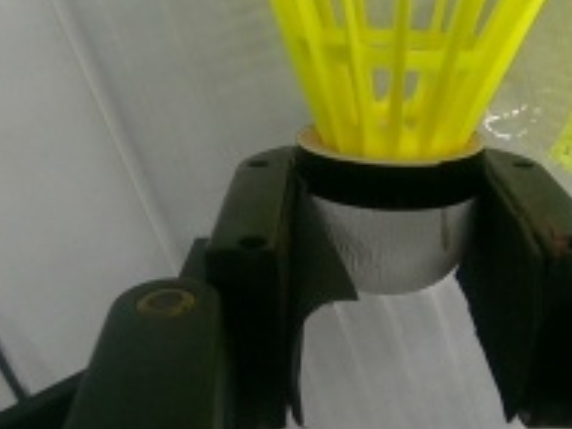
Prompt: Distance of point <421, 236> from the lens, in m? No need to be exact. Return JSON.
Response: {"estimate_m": 0.09}

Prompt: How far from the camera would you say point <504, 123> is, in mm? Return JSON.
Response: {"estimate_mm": 133}

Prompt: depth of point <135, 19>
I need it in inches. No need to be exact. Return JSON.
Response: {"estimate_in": 5}

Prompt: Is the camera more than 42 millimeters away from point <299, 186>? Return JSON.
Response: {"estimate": true}

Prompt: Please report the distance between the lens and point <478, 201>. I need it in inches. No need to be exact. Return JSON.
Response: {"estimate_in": 4}

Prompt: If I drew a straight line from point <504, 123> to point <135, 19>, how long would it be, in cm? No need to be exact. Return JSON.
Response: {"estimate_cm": 8}

